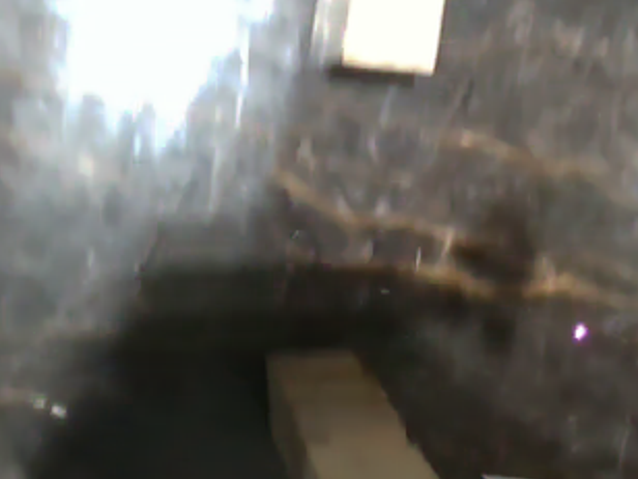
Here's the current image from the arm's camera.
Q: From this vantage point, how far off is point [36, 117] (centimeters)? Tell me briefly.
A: Maybe 31.2 cm.
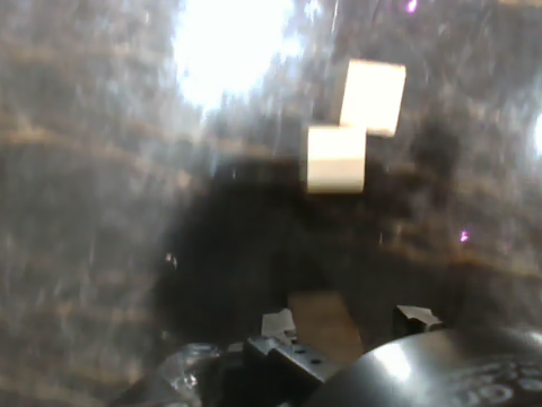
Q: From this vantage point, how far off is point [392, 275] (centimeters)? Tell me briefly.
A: Maybe 31.0 cm.
